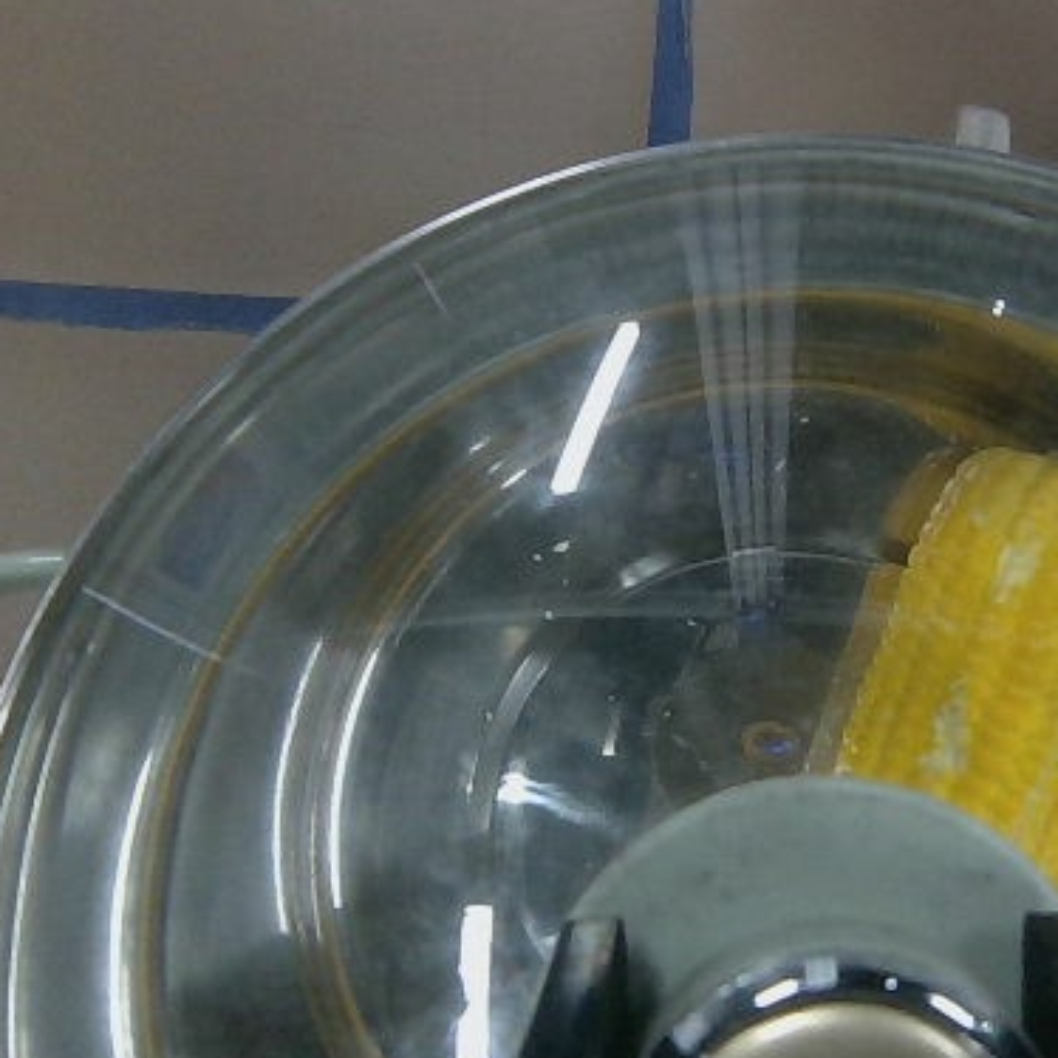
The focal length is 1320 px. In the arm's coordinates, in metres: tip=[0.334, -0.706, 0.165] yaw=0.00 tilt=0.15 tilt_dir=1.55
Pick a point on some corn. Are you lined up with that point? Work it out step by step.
Corn: at (1031, 640)
Going straight down, the gripper lands at: (821, 985)
Offset right in the picture ≈ 0.041 m
Offset up in the picture ≈ 0.038 m
Picture right, in the arm's axes = (cos(yaw), sin(yaw)) = (cos(0.00), sin(0.00)) = (1.000, 0.000)
Picture up, in the arm's axes = (-sin(yaw), cos(yaw)) = (0.000, 1.000)
Move = offset right · picture right + offset up · picture up = 0.041 · (1.000, 0.000) + 0.038 · (0.000, 1.000) = (0.041, 0.038) m
Target = tip + move = (0.334, -0.706) + (0.041, 0.038) = (0.375, -0.668) m
Length of the move = √(0.041² + 0.038²) = 0.056 m
Lined up (within 0.02 m)? 0.056 ≥ 0.02, so no
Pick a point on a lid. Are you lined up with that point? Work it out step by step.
Lid: at (487, 575)
Going straight down, the gripper lands at: (821, 985)
Offset right in the picture ≈ -0.056 m
Offset up in the picture ≈ 0.051 m
Picture right, in the arm's axes = (cos(yaw), sin(yaw)) = (cos(0.00), sin(0.00)) = (1.000, 0.000)
Picture up, in the arm's axes = (-sin(yaw), cos(yaw)) = (0.000, 1.000)
Move = offset right · picture right + offset up · picture up = -0.056 · (1.000, 0.000) + 0.051 · (0.000, 1.000) = (-0.056, 0.051) m
Target = tip + move = (0.334, -0.706) + (-0.056, 0.051) = (0.278, -0.655) m
Length of the move = √((-0.056)² + 0.051²) = 0.076 m
Lined up (within 0.02 m)? 0.076 ≥ 0.02, so no
